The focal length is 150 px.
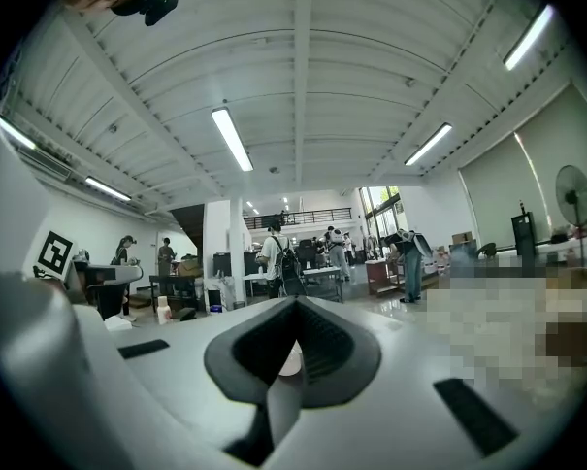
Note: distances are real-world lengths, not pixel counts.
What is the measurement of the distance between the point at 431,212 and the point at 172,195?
7639 millimetres

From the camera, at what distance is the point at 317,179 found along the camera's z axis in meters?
3.54

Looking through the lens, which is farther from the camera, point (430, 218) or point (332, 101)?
point (430, 218)

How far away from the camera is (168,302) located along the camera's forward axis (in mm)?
2961

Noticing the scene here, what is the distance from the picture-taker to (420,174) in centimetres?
343.1

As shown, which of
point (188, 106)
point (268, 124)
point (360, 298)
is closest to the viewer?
point (188, 106)

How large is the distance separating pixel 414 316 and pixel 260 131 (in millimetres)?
3673

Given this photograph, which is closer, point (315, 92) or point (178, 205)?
point (315, 92)

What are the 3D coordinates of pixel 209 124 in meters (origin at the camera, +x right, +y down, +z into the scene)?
(-1.234, -1.568, 1.633)

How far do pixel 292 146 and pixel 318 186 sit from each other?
4.593ft

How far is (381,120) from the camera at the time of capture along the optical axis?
1.74 m

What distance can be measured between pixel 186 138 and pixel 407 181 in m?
5.41

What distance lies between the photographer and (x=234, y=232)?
331.6cm

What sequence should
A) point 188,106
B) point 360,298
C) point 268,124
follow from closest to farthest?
point 188,106, point 268,124, point 360,298

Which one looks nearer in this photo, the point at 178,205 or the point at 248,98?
the point at 248,98

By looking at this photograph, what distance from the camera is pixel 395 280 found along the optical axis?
3065 millimetres

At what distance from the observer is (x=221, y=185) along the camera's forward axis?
3.43 meters

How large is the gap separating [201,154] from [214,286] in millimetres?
2500

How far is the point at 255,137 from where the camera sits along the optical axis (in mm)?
2052

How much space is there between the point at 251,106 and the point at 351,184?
9.729ft

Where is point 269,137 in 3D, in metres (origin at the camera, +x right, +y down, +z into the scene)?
(-0.404, -1.579, 2.092)

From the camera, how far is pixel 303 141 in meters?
2.04

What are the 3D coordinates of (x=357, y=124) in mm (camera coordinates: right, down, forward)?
(1019, -1751, 1871)
